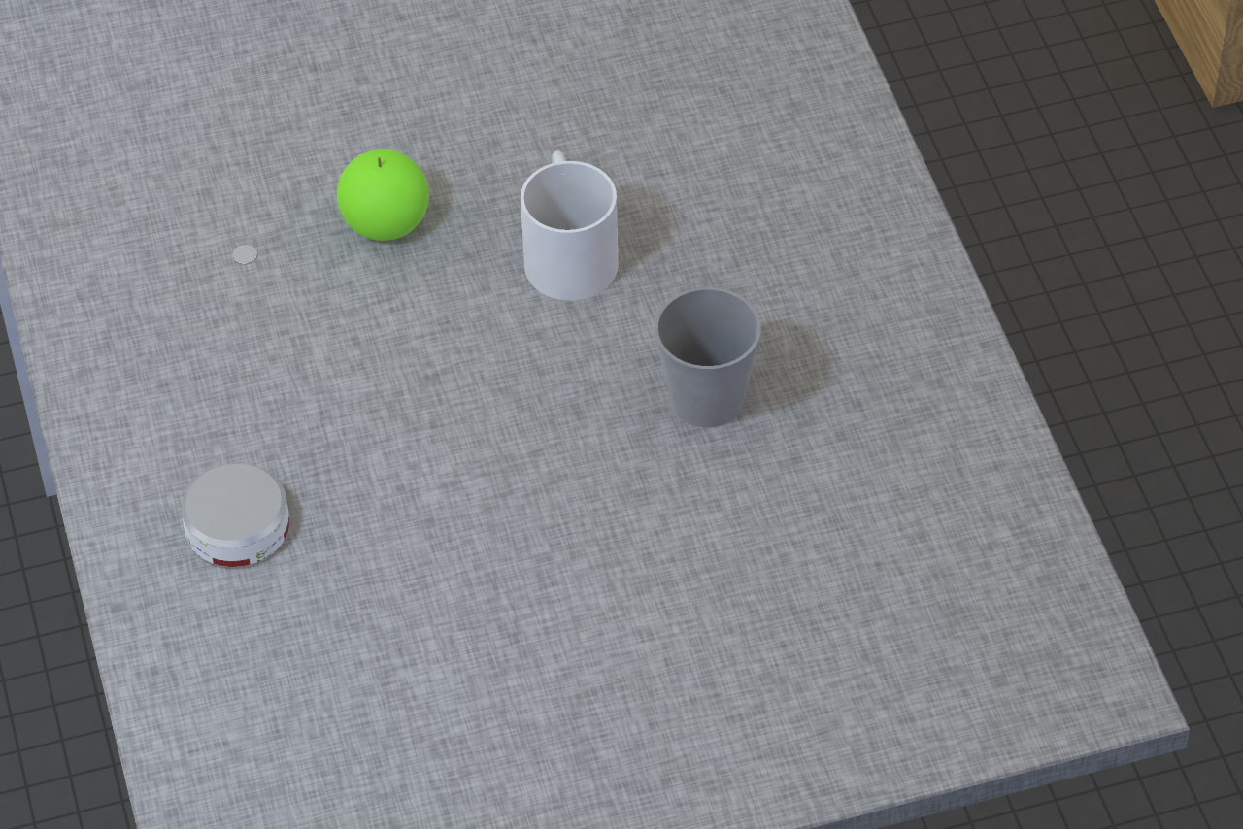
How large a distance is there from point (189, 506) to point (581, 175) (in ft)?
1.47

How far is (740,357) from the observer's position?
283.9 centimetres

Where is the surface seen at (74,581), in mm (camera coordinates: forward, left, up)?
(3753, 582, -178)

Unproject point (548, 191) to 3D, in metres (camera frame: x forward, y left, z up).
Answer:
(3.001, 0.062, 0.190)

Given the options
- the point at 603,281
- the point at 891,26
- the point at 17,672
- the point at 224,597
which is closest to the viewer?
the point at 224,597

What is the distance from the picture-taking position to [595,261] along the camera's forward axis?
2.97 meters

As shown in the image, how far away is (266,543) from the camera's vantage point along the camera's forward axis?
281.9 centimetres

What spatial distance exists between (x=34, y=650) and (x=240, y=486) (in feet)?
3.06

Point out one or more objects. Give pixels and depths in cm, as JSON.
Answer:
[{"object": "can", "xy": [235, 514], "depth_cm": 282.2}, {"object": "mug", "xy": [569, 229], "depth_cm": 304.6}]

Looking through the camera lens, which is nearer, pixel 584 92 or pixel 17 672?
pixel 584 92

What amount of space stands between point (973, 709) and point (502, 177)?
0.68 m

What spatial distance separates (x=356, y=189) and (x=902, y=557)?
57.0cm

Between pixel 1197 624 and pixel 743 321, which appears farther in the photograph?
pixel 1197 624

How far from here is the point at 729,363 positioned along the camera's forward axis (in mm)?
2836

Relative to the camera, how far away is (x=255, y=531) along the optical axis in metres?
2.81

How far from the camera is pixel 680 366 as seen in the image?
9.323ft

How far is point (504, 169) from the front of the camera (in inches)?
121.89

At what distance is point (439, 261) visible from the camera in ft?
9.94
